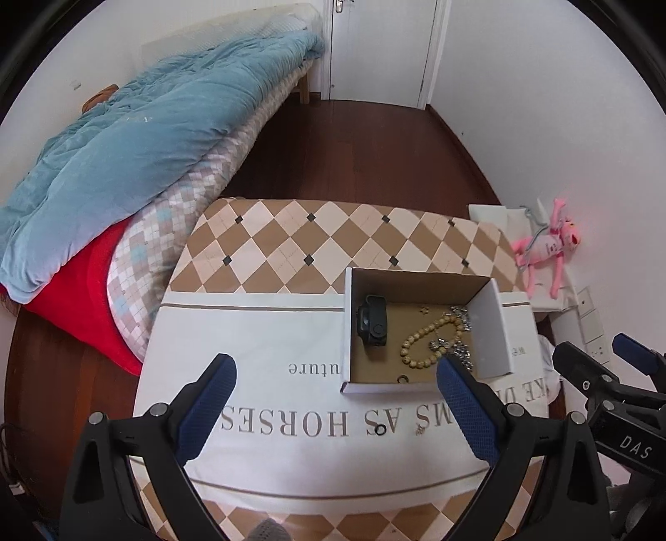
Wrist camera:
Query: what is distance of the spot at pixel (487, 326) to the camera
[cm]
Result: It's 26.6 centimeters away.
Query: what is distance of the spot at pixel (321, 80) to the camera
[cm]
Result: It's 164.8 centimeters away.
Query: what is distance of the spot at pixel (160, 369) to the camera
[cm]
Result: It's 25.7 centimeters away.
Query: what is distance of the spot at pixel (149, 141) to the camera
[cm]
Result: It's 30.9 centimeters away.
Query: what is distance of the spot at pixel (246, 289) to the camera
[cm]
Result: It's 32.5 centimeters away.
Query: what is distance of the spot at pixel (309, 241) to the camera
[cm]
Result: It's 37.1 centimeters away.
